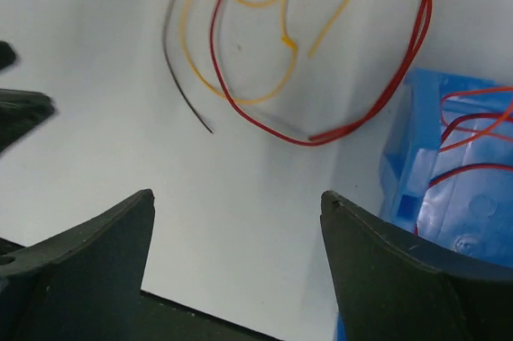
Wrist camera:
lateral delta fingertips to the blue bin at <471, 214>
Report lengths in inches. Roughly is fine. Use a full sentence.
The horizontal offset in the image from the tool tip to the blue bin at <471, 214> is 7 inches to the right.
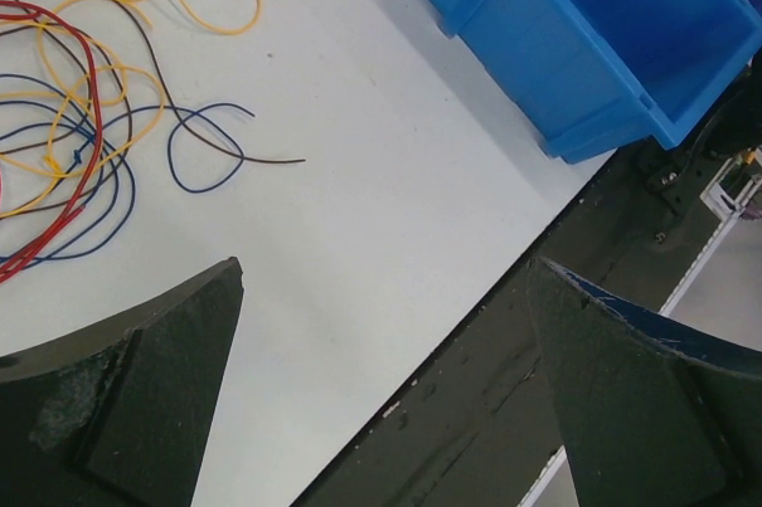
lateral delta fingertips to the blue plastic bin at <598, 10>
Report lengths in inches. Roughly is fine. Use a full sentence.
The horizontal offset in the image from the tool tip to the blue plastic bin at <598, 10> is 8 inches to the right.
